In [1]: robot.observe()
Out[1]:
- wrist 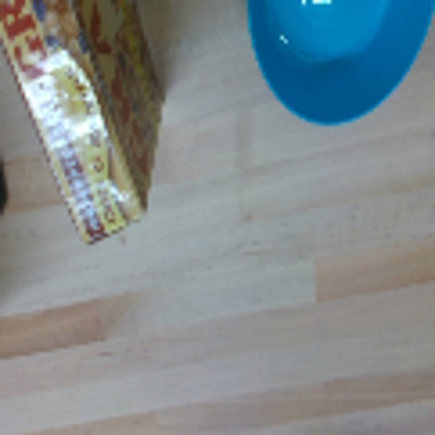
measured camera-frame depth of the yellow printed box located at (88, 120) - 0.20 m
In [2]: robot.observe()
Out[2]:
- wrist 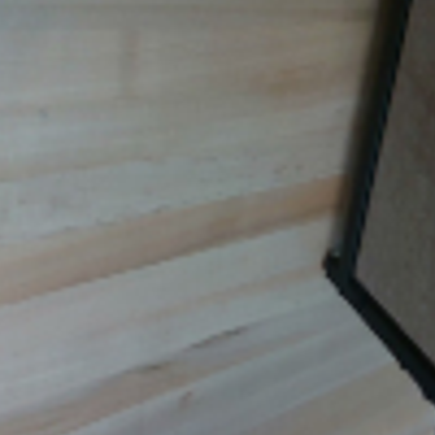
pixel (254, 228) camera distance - 0.52 m
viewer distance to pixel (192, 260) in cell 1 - 0.41 m
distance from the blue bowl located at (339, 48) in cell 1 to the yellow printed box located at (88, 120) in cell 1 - 0.21 m
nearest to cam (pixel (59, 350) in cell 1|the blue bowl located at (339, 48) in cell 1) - the blue bowl located at (339, 48) in cell 1
